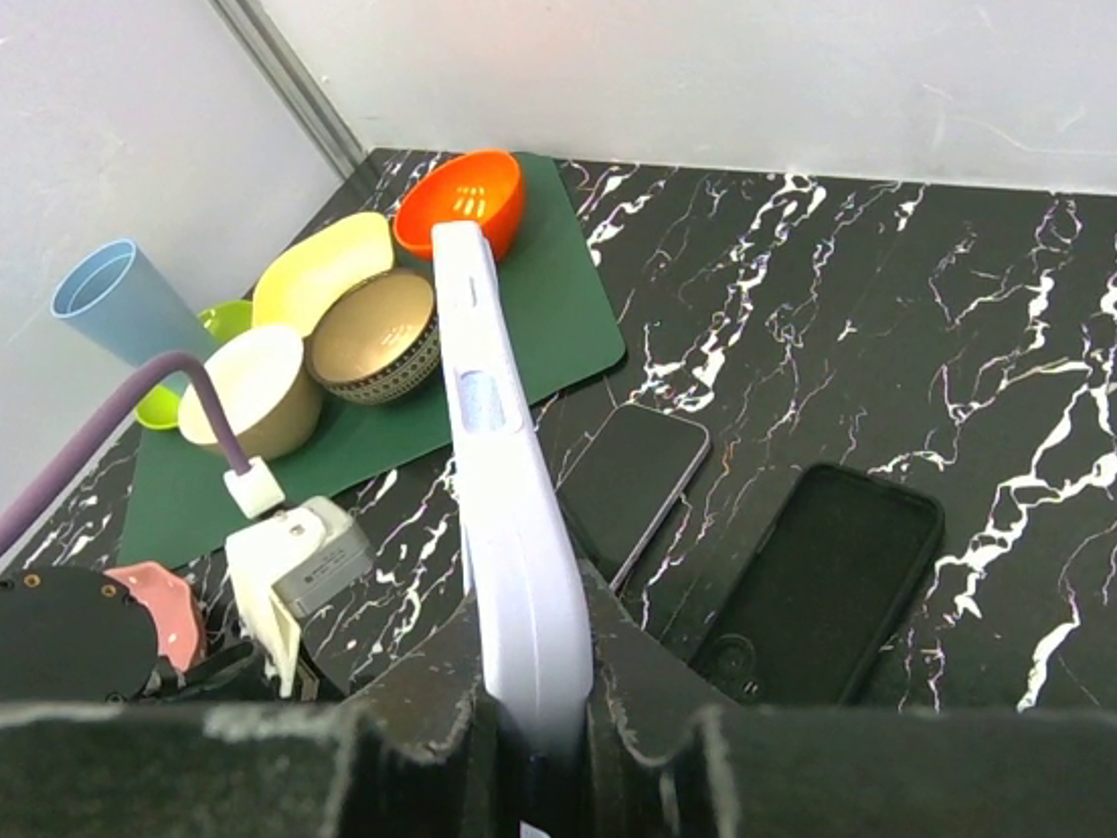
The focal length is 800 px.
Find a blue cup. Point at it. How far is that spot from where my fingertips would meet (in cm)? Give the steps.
Where the fingertips would meet: at (540, 575), depth: about 14.9 cm
Blue cup: at (112, 300), depth: about 62.5 cm
Forward = object depth - fingertip depth = 62.5 - 14.9 = 47.6 cm
Right of the fingertips: about -34.6 cm
Down from the fingertips: about -15.6 cm
Distance = sqrt(forward^2 + right^2 + down^2) = sqrt(47.6^2 + (-34.6)^2 + (-15.6)^2) = 60.9 cm
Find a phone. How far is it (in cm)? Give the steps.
Location: (840, 563)
Opposite edges: (755, 552), (889, 632)
Apparent span = sqrt((889 - 755)^2 + (632 - 552)^2) = 156 px
True span: about 7.9 cm
Distance = focal length * true span / apparent span = 800 * 7.9 / 156 = 40.5 cm
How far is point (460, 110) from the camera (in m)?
0.737
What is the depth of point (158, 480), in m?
0.685
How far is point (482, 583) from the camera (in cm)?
9.1
